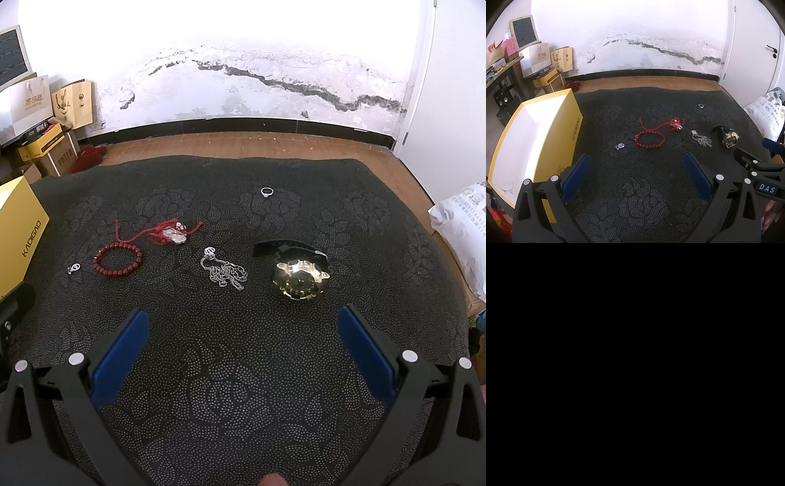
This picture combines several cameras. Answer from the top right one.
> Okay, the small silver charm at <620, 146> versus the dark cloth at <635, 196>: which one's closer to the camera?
The dark cloth.
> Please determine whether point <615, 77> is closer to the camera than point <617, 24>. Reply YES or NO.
NO.
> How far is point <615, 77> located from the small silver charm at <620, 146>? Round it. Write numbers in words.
One hundred forty-six centimetres.
